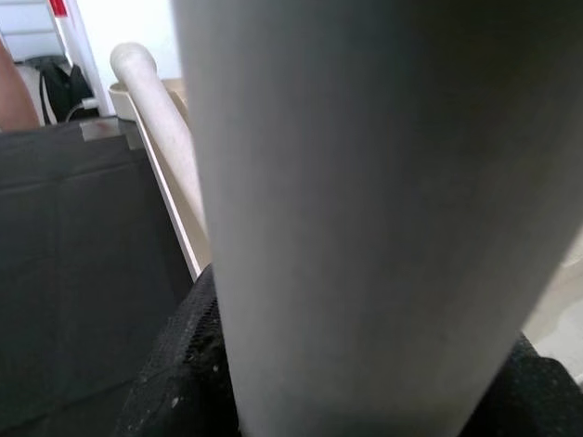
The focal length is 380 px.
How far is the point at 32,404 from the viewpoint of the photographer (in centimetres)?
22.5

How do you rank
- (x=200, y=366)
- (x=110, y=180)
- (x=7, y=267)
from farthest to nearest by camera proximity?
(x=110, y=180) → (x=7, y=267) → (x=200, y=366)

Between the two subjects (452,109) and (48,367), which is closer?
(452,109)

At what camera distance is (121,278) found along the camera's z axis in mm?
304

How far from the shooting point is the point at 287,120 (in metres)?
0.042

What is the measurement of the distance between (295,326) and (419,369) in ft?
0.067

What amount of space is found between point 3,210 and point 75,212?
6.8 centimetres

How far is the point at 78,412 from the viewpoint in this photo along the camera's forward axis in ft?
0.730

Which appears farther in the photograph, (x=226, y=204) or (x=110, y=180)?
(x=110, y=180)

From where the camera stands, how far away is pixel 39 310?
275 mm

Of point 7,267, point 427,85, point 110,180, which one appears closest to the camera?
point 427,85

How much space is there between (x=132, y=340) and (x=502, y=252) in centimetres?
26.5

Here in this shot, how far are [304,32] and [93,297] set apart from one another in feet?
0.995

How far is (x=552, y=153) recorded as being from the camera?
4.1 centimetres

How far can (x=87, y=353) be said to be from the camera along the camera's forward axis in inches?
9.92

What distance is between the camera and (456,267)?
4.7 centimetres

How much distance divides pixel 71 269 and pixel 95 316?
0.059 meters

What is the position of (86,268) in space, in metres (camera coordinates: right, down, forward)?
(-0.169, 0.041, 0.310)

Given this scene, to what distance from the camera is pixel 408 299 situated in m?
0.050

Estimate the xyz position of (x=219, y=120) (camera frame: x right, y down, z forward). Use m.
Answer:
(-0.009, -0.012, 0.047)

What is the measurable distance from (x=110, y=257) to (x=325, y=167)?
1.061 ft

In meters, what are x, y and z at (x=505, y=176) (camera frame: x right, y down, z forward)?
(0.024, -0.005, 0.042)

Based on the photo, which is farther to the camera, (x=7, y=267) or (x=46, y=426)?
(x=7, y=267)
